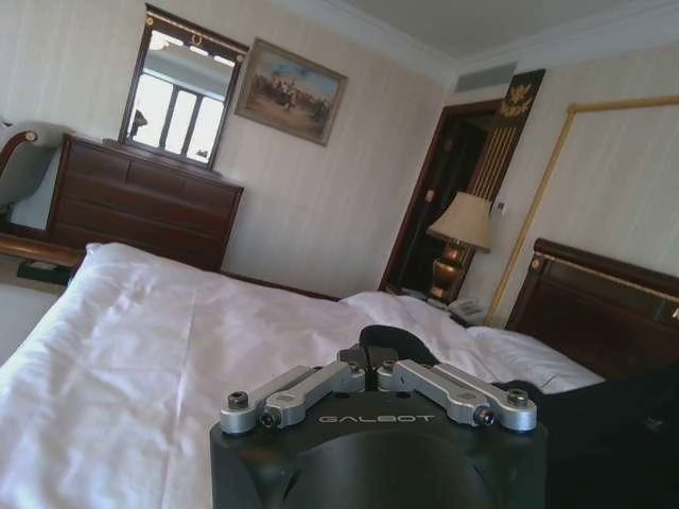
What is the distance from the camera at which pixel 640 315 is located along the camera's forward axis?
5.765 feet

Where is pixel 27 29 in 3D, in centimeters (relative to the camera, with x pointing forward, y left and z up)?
(273.5, 206.2, 152.2)

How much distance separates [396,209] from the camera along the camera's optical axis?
12.830 feet

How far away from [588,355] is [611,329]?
0.539 ft

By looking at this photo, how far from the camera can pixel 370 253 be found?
12.954 feet

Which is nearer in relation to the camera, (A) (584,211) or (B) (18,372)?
(B) (18,372)

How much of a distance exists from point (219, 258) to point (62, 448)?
8.330 feet

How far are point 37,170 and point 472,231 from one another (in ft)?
9.225

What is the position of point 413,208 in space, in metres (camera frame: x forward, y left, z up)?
(3.800, -0.658, 0.472)

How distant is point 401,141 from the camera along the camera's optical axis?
3749mm

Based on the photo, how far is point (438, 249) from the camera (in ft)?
12.438

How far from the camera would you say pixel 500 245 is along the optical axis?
8.755 ft

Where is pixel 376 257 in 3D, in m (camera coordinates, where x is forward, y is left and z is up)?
(3.974, -0.335, 0.030)

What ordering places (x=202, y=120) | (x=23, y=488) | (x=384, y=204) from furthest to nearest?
(x=384, y=204) > (x=202, y=120) > (x=23, y=488)

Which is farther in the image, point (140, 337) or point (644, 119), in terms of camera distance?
point (644, 119)

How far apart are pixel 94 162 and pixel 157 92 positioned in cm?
74.6

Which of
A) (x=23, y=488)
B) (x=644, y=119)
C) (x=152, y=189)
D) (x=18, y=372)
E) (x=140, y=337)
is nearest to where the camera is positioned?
(x=23, y=488)

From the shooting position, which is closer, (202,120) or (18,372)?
(18,372)

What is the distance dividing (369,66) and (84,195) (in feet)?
7.833

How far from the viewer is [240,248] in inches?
140.14

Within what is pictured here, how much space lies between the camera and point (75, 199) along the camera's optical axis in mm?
2680

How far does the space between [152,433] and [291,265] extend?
3073 mm

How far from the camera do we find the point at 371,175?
3.747 meters
